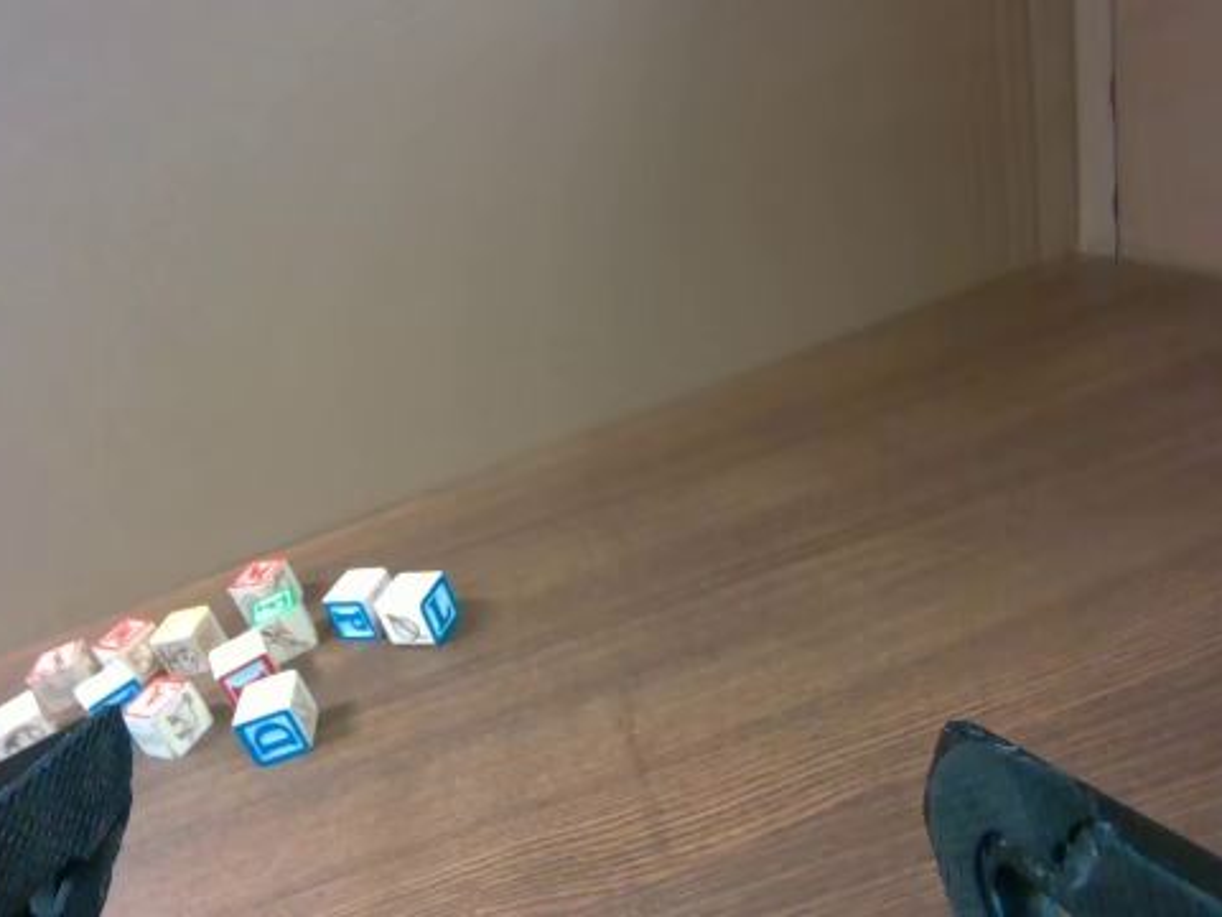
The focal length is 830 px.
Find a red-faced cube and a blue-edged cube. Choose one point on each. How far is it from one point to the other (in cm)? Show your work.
Red-faced cube: at (240, 661), depth ≈ 45.0 cm
Blue-edged cube: at (273, 722), depth ≈ 40.2 cm
Difference in the image plane ≈ 3.8 cm
Depth difference = 45.0 - 40.2 = 4.8 cm
Straight-line distance = sqrt(difference in the image plane^2 + depth difference^2) = sqrt(3.8^2 + 4.8^2) = 6.1 cm
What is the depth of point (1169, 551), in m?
0.346
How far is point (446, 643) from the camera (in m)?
0.454
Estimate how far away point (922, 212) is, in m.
0.633
